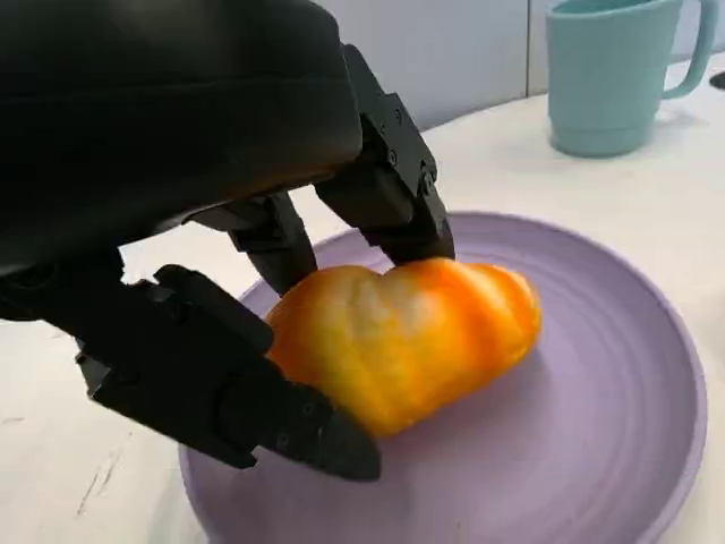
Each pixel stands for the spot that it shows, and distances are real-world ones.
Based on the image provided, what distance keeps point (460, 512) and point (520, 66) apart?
1.284ft

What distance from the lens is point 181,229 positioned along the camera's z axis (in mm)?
368

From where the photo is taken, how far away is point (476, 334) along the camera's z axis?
0.447 ft

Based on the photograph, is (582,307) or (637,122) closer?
(582,307)

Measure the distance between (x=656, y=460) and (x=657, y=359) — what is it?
41mm

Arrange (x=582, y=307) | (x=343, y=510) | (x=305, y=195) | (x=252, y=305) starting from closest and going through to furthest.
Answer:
(x=343, y=510) < (x=582, y=307) < (x=252, y=305) < (x=305, y=195)

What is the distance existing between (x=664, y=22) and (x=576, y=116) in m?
0.069

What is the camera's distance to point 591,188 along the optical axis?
285mm

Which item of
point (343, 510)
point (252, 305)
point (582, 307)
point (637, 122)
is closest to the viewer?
point (343, 510)

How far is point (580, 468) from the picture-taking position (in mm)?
148

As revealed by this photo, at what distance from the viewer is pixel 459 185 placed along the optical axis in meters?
0.323

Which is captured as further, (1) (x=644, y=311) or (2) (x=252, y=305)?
(2) (x=252, y=305)

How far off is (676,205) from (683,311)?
8.9cm

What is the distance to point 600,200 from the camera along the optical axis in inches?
10.75

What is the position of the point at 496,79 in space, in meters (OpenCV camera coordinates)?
(0.119, -0.181, 0.412)

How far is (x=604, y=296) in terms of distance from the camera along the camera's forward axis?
7.60 inches

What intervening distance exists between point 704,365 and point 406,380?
0.125 meters

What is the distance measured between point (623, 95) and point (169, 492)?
0.331m

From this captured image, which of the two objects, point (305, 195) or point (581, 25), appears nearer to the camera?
point (581, 25)

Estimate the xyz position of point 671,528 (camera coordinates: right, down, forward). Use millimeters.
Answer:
(91, 77, 133)

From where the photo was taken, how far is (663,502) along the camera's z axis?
118 mm

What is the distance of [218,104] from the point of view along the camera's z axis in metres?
0.062

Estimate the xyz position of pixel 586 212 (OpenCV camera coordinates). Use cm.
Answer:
(13.0, -3.7, 26.5)
